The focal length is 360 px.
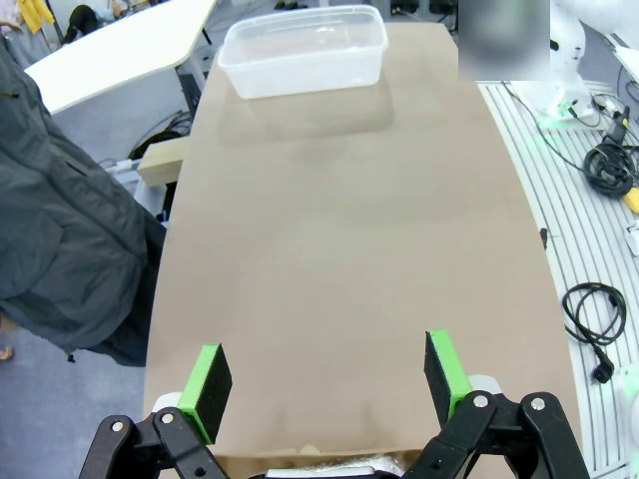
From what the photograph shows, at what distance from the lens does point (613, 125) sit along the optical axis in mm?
726

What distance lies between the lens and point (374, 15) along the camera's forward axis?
0.668 metres

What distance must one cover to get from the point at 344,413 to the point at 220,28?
10.939 ft

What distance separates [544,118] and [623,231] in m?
0.348

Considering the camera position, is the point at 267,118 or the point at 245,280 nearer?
the point at 245,280

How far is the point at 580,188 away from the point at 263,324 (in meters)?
0.735

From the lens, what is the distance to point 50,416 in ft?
4.278

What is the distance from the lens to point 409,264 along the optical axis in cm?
49.8

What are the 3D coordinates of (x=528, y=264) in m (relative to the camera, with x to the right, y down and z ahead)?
(0.302, 0.029, 0.473)

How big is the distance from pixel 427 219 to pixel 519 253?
5.91 inches

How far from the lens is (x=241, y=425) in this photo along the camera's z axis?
417 millimetres

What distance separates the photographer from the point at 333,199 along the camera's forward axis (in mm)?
565

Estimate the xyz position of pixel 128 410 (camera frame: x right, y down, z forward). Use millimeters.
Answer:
(-844, 720, 1311)

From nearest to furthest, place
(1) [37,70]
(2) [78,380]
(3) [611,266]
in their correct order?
(3) [611,266], (1) [37,70], (2) [78,380]

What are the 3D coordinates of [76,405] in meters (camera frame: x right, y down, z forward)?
(-1.172, 0.765, 1.330)

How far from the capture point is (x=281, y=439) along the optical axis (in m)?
0.405

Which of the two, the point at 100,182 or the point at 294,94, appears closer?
the point at 100,182

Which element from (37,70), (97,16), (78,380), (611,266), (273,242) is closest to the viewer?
(273,242)

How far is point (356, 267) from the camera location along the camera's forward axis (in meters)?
0.505

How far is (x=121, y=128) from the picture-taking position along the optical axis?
224.0cm

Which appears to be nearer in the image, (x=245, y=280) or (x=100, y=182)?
(x=245, y=280)

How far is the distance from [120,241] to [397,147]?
54.4 cm

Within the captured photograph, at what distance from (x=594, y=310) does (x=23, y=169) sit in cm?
101.4
